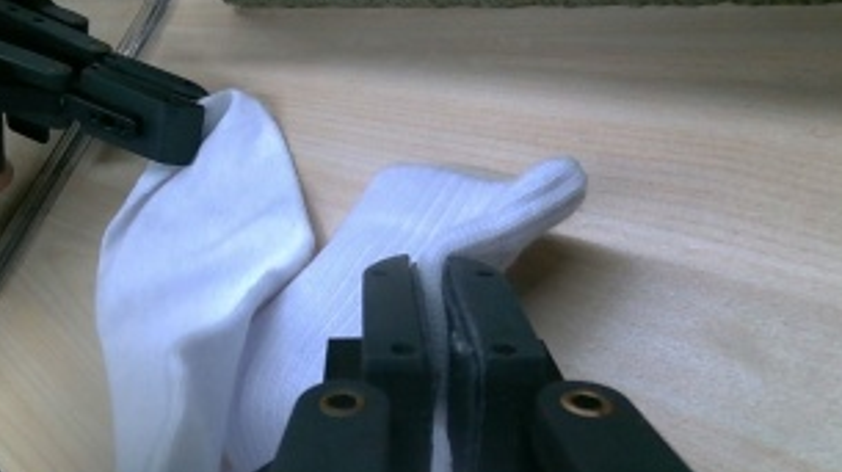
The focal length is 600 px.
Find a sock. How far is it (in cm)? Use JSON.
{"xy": [211, 236], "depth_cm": 19.4}
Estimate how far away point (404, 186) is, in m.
0.16
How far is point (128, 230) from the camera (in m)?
0.22
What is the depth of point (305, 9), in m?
0.22
